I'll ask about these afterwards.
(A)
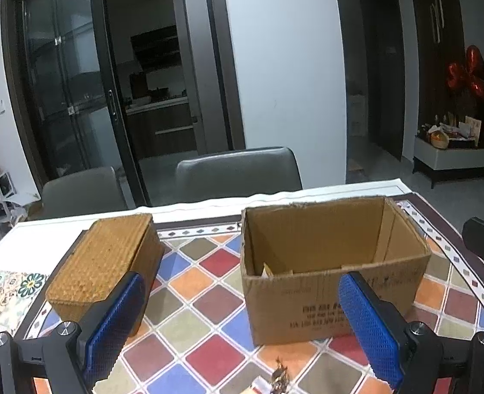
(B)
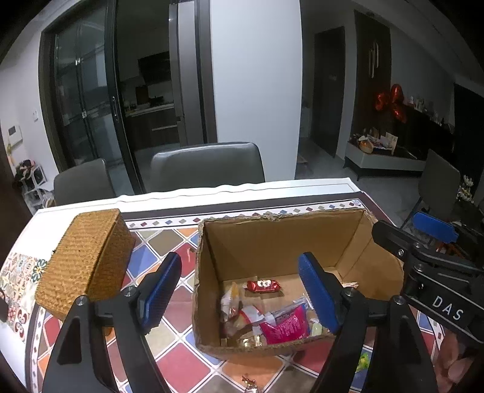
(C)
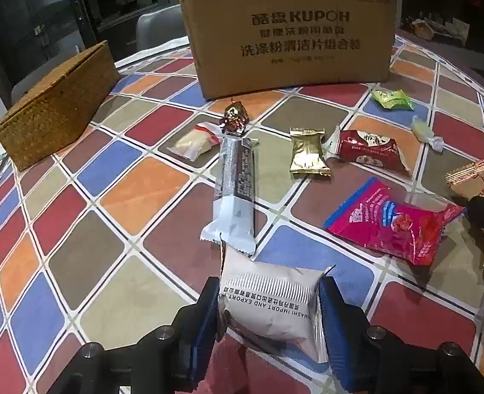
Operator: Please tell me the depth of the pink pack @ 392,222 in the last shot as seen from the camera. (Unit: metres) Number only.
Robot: 0.118
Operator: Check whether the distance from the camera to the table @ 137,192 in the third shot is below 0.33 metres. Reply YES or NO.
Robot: YES.
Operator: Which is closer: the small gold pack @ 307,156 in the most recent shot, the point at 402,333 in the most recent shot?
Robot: point at 402,333 in the most recent shot
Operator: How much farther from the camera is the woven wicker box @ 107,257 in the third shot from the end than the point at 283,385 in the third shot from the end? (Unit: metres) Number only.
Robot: 0.150
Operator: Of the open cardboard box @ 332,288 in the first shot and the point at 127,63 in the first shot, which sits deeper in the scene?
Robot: point at 127,63 in the first shot
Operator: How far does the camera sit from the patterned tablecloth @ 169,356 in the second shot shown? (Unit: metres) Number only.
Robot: 0.197
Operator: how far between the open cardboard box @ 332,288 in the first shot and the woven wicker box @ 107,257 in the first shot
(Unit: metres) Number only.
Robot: 0.372
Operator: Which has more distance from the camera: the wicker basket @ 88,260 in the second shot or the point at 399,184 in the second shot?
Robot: point at 399,184 in the second shot
